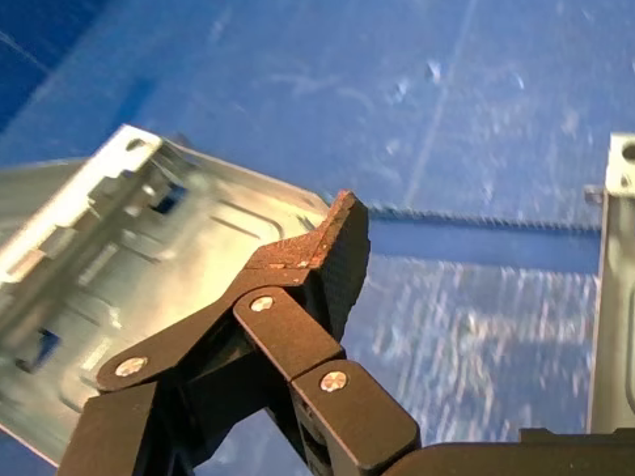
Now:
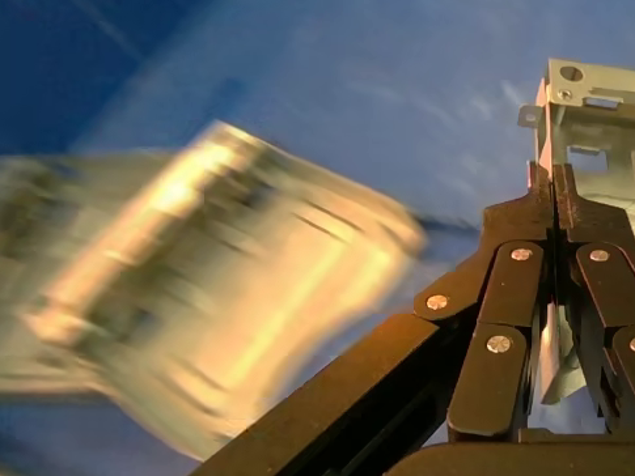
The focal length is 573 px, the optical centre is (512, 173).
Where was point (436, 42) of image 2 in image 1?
[357, 25]
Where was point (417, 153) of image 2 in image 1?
[338, 142]
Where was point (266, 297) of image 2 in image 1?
[183, 306]
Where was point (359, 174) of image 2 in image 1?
[279, 169]
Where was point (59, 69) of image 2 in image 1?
out of view
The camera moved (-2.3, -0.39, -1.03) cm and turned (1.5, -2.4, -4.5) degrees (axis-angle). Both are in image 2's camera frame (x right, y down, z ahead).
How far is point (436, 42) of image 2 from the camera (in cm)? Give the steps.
Match in image 1: (357, 25)
Lens distortion: small
With the camera's turn undone = (357, 25) rotated by (-1.5, 2.4, 4.5) degrees = (395, 32)
Shift in x = 395 - 436 = -41 px
Pixels from centre = 395 - 512 = -117 px
Depth = (focal length · move right - pixels from centre · move ahead) / shift = (573 · (-2.3) - (-117) · (-1.03)) / (-41) = (-1317.9 - 120.51) / (-41) = -1438.41 / (-41) = 35.1 cm
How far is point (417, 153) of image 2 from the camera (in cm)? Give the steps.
Match in image 1: (338, 142)
Lens distortion: small
With the camera's turn undone = (338, 142) rotated by (-1.5, 2.4, 4.5) degrees = (366, 145)
Shift in x = 366 - 417 = -51 px
Pixels from centre = 366 - 512 = -146 px
Depth = (focal length · move right - pixels from centre · move ahead) / shift = (573 · (-2.3) - (-146) · (-1.03)) / (-51) = (-1317.9 - 150.38) / (-51) = -1468.28 / (-51) = 28.8 cm
